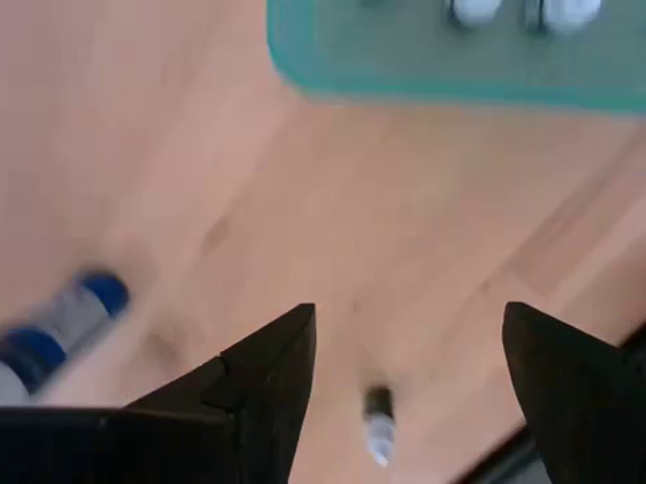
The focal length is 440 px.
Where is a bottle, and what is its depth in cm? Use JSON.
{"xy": [7, 370], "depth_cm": 17.5}
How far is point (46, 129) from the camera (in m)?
0.220
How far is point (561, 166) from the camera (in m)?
0.224
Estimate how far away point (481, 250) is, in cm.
24.2
